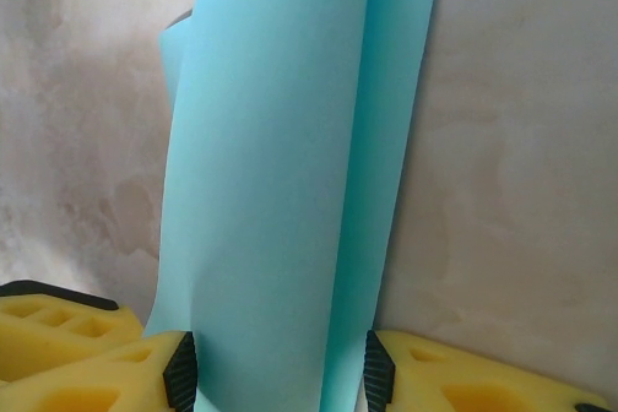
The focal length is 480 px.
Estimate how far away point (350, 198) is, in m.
0.086
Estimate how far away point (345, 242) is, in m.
0.090
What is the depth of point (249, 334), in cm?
8.1
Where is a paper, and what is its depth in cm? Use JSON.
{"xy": [260, 229], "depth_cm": 7.7}
